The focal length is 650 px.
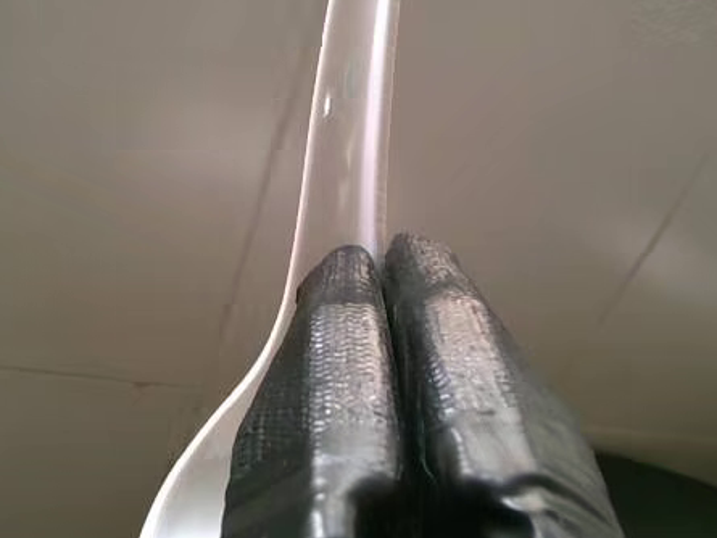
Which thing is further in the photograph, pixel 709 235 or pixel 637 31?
pixel 709 235

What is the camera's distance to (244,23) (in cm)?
23.5

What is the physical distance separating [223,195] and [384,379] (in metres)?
0.225

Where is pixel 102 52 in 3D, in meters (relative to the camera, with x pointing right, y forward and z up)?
(-0.094, 0.229, 0.079)

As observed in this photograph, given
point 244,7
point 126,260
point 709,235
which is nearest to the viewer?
point 244,7

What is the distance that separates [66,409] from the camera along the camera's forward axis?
1.078ft

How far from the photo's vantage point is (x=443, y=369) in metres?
0.065

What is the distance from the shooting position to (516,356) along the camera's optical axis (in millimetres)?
67

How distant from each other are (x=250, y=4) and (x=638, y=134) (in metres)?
0.191

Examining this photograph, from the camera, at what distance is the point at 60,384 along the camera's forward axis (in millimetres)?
318

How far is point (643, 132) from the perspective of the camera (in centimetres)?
31.0

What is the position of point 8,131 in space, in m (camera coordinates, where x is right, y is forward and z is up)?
(-0.133, 0.238, 0.052)

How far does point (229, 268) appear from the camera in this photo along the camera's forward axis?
0.301 meters

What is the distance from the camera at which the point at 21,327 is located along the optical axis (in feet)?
0.962

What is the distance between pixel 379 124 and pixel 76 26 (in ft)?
0.530

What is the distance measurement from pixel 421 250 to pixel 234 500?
0.040m

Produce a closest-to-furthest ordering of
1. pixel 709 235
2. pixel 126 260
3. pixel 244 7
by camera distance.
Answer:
pixel 244 7 < pixel 126 260 < pixel 709 235

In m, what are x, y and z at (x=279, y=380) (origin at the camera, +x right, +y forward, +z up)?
(-0.008, 0.065, -0.011)

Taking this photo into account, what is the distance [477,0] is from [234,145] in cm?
11.3

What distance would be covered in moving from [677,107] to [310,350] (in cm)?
29.6

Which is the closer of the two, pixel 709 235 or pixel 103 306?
pixel 103 306

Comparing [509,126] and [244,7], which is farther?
[509,126]

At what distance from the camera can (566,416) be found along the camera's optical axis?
65 mm
